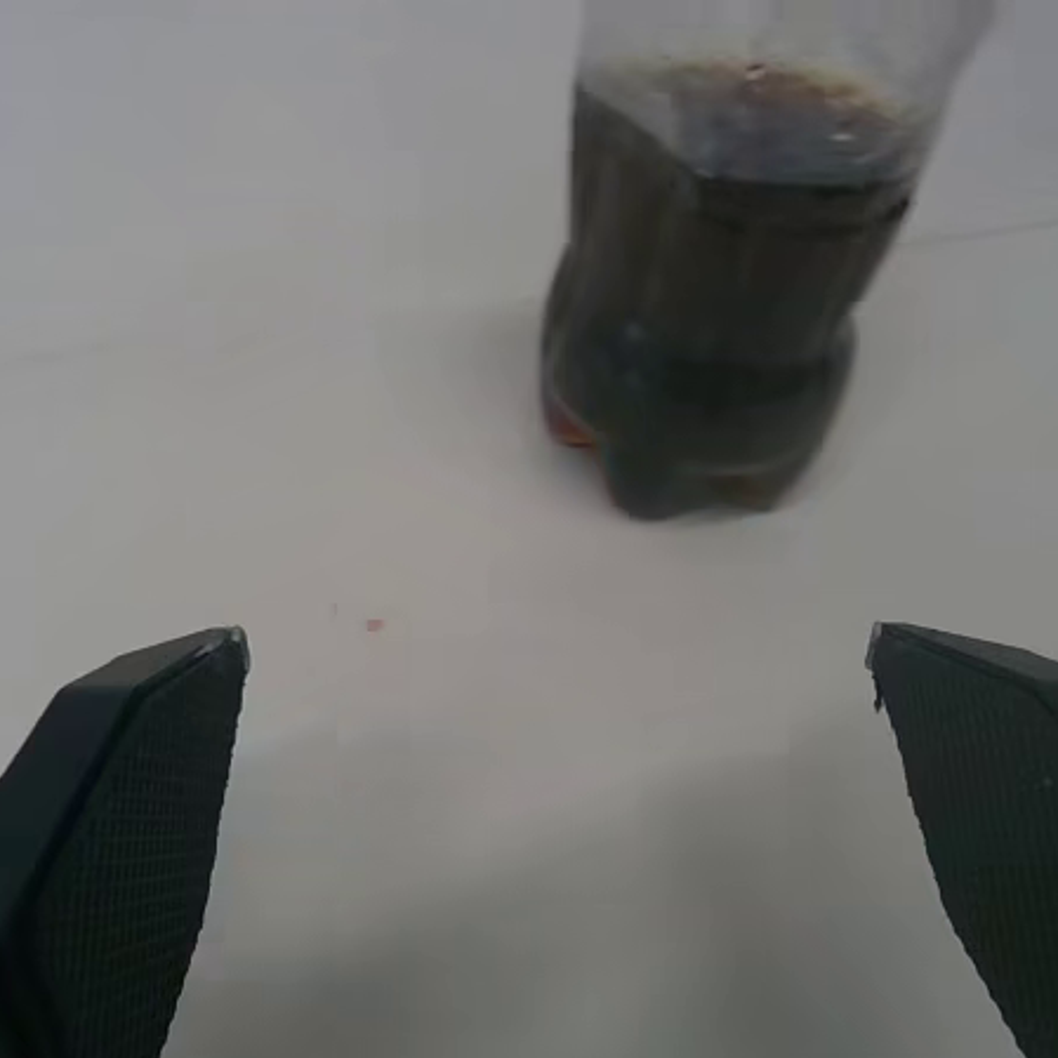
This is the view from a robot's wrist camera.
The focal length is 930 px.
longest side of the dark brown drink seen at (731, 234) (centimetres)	7.6
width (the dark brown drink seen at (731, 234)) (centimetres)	5.2
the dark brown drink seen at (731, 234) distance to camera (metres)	0.142
